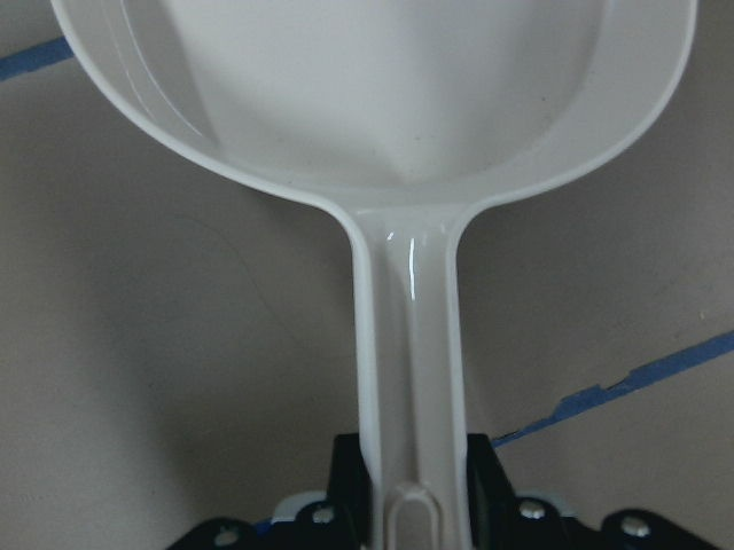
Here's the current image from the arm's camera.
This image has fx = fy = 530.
**Question:** Kindly provide the distance between pixel 529,46 and pixel 421,269.
[1] 13.0 cm
[2] 6.6 cm
**Answer:** [1] 13.0 cm

**Question:** Kindly provide the distance between pixel 236,510 and pixel 321,272.
[1] 11.8 cm
[2] 8.0 cm
**Answer:** [1] 11.8 cm

**Question:** Kindly provide the distance between pixel 145,88 and pixel 291,462.
[1] 17.0 cm
[2] 23.9 cm
[3] 33.5 cm
[4] 12.1 cm
**Answer:** [1] 17.0 cm

**Question:** checking depth order, pixel 145,88 or pixel 236,510 nearer the camera?
[1] pixel 145,88
[2] pixel 236,510
**Answer:** [1] pixel 145,88

